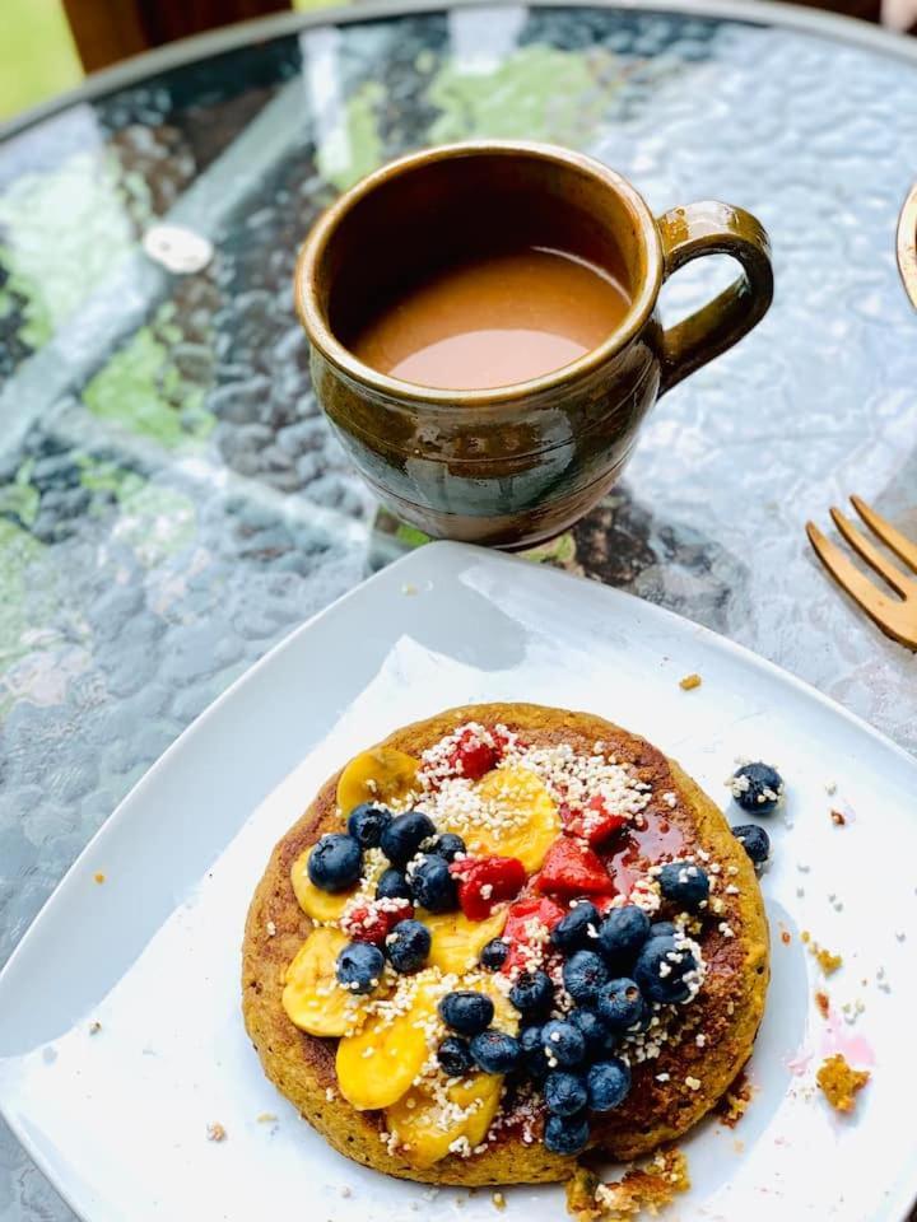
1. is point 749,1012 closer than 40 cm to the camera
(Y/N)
N
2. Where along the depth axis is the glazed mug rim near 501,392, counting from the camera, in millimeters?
533 mm
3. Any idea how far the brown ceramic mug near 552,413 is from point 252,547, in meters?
0.157 m
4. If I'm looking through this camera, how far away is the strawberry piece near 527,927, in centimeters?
52.0 cm
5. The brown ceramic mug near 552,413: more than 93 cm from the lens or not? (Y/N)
N
